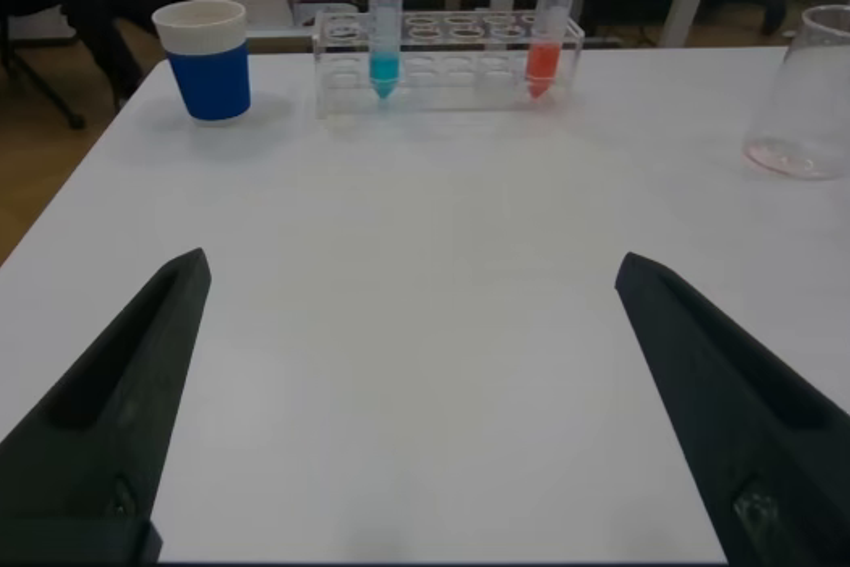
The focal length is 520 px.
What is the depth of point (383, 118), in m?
0.496
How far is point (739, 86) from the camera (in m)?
0.546
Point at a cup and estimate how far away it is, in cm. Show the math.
Position in the image: (199, 25)
Edge pixels: (170, 63), (247, 58)
Span in the image = √((247 − 170)² + (63 − 58)²) = 77 px
Real span ≈ 6.6 cm
Distance from the camera = focal length × real span ÷ span in the image = 520 × 6.6 ÷ 77 = 44.6 cm
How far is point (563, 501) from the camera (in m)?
0.230
